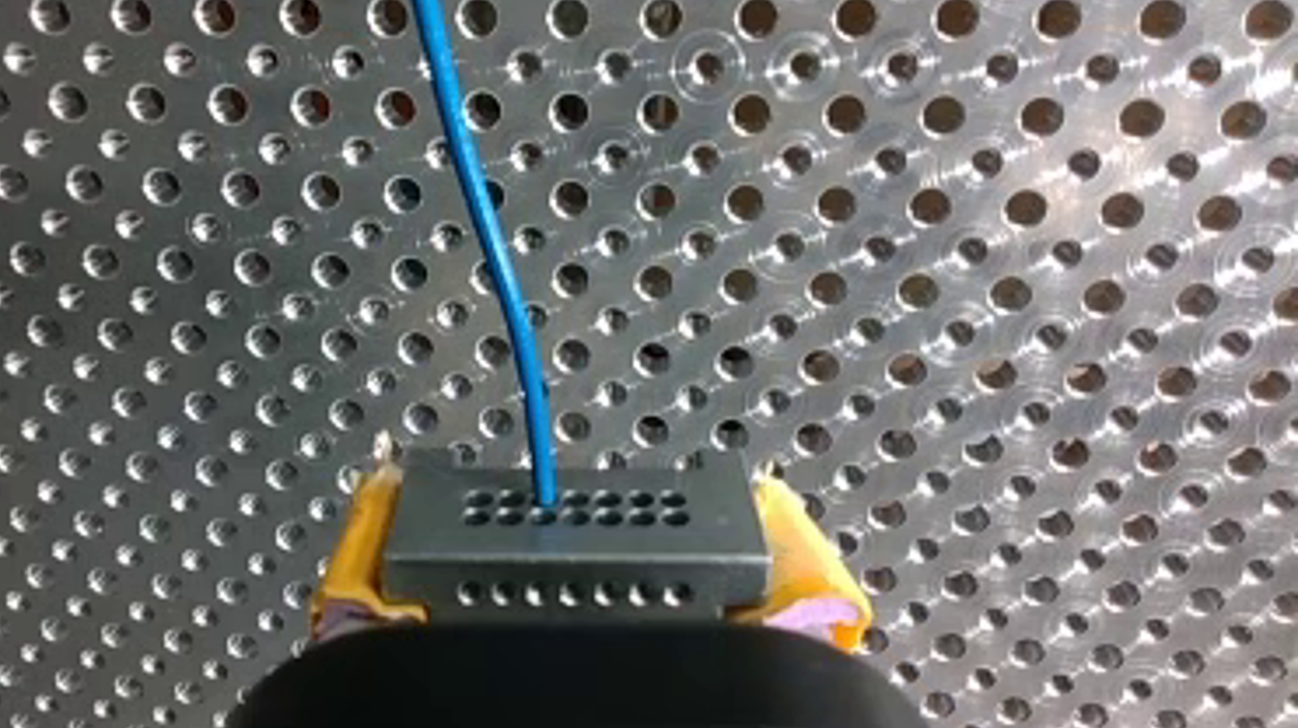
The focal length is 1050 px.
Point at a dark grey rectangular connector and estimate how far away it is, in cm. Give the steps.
Location: (645, 551)
Edge pixels: (390, 535), (760, 535)
Span in pixels = 760 - 390 = 370 px
True span ≈ 3.9 cm
Depth = focal length * true span / span in pixels = 1050 * 3.9 / 370 = 11.1 cm
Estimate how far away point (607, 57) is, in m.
0.232
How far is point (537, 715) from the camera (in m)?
0.077
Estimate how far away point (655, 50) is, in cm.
22.9
